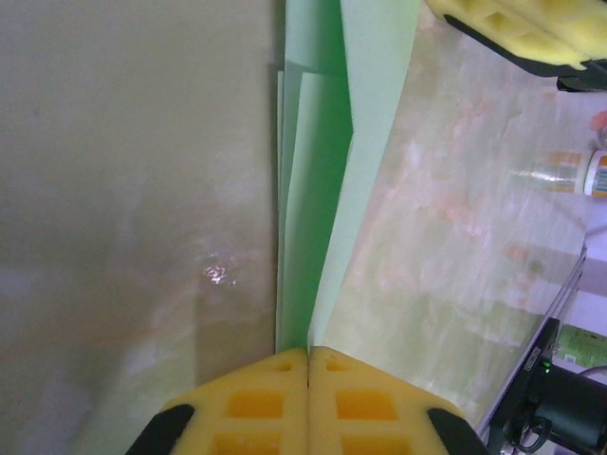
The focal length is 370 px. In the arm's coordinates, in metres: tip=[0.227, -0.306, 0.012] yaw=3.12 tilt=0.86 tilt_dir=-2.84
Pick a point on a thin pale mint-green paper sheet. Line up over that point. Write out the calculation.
Thin pale mint-green paper sheet: at (380, 26)
Where the gripper would land: (307, 343)
Offset right in the picture ~ 0.013 m
Offset up in the picture ~ 0.074 m
Picture right, in the arm's axes = (cos(yaw), sin(yaw)) = (cos(3.12), sin(3.12)) = (-1.000, 0.022)
Picture up, in the arm's axes = (-sin(yaw), cos(yaw)) = (-0.022, -1.000)
Move = offset right * picture right + offset up * picture up = 0.013 * (-1.000, 0.022) + 0.074 * (-0.022, -1.000) = (-0.015, -0.074) m
Goal = tip + move = (0.227, -0.306) + (-0.015, -0.074) = (0.212, -0.380) m
Length of the move = sqrt((-0.015)**2 + (-0.074)**2) = 0.076 m
Lined up already (within 0.02 m)? 0.076 >= 0.02, so no
